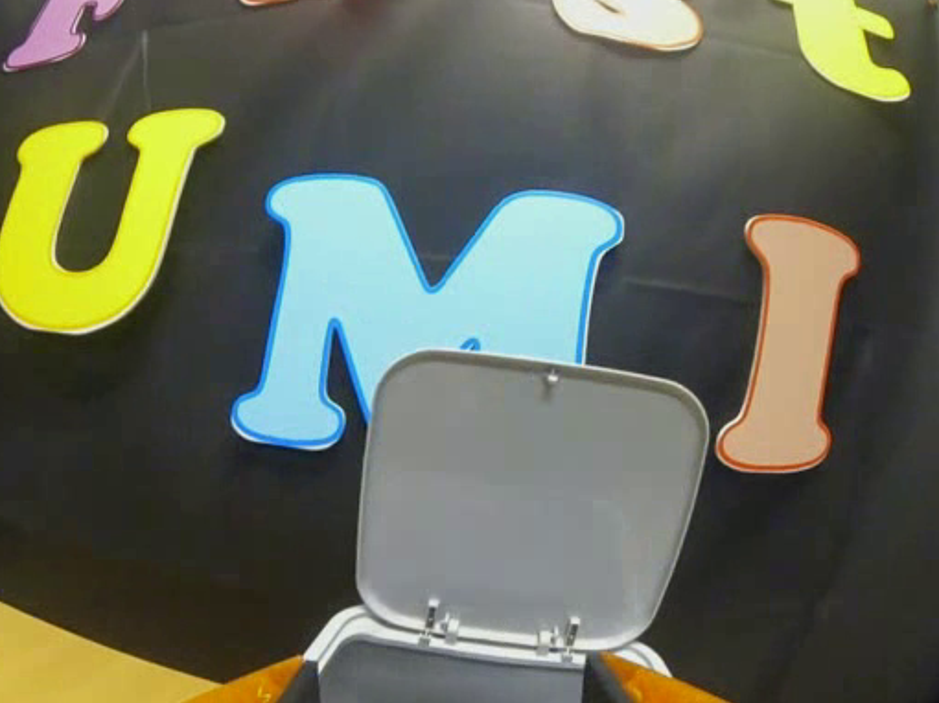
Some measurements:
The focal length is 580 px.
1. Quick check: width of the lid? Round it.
Best guess: 7 in.
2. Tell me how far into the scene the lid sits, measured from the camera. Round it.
The lid sits about 12 in away.
